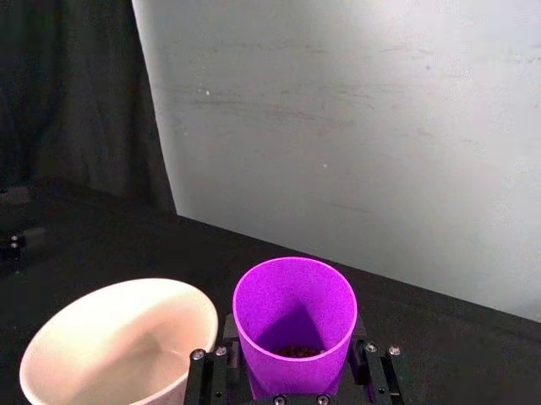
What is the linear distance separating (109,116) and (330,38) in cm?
55.6

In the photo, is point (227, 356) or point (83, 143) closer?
point (227, 356)

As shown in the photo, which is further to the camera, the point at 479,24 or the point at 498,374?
the point at 479,24

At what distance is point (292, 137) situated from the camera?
0.758 m

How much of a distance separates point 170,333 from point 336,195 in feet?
1.729

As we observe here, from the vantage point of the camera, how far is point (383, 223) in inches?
28.54

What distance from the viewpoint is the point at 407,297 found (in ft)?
1.290

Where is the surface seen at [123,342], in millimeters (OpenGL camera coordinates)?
(-134, -128, -303)

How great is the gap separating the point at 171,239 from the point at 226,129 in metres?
0.403

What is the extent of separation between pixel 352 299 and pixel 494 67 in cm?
57.3

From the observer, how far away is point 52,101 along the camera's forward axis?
0.770 meters

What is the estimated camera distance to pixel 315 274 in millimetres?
157

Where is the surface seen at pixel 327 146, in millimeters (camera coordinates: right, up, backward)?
(125, 124, -725)

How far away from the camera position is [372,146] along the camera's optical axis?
676mm

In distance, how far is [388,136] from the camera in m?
0.654

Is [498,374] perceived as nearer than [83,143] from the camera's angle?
Yes

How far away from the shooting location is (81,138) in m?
0.822
